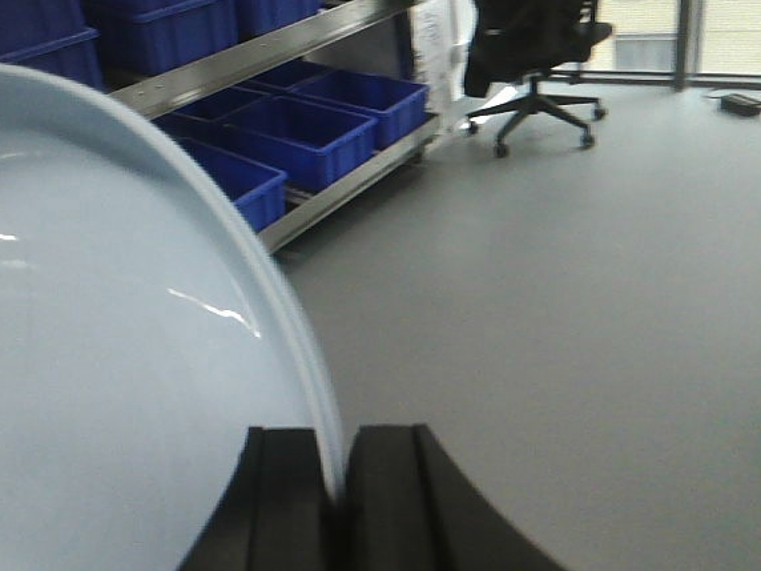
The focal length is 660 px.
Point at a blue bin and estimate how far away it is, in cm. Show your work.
Location: (330, 151)
Endpoints: (226, 125), (365, 160)
Size in pixels = √((365 - 226)² + (160 - 125)²) = 143 px
Real size ≈ 49.0 cm
Distance = focal length × real size / size in pixels = 660 × 49.0 / 143 = 226.2 cm
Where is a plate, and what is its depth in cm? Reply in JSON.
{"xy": [105, 326], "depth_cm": 17.8}
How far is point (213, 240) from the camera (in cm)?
15.1
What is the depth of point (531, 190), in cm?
240.1
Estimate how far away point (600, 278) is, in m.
1.870
